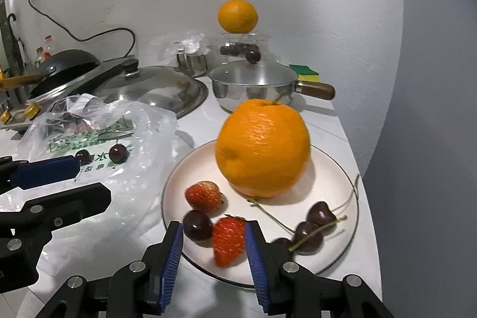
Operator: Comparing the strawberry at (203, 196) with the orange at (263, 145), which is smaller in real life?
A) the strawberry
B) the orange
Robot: A
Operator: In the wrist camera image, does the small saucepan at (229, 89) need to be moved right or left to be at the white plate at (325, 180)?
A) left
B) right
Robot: B
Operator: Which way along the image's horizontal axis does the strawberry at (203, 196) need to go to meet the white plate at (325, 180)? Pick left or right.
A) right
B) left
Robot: A
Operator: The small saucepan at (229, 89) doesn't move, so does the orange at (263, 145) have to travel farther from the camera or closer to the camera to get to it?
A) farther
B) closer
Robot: A
